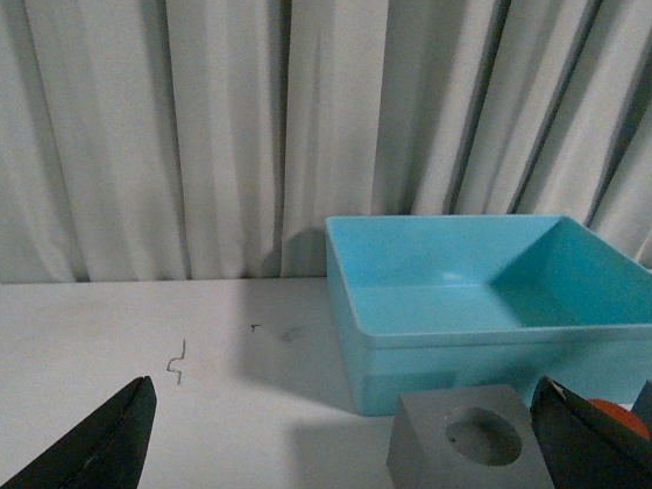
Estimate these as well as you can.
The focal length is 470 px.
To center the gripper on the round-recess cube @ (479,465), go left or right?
Right!

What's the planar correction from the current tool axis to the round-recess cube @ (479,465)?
Go 10.7 centimeters right and 17.1 centimeters down.

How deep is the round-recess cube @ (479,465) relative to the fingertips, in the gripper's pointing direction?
Close to 11.4 centimeters.

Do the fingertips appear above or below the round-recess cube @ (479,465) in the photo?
The fingertips appear above the round-recess cube @ (479,465) in the photo.

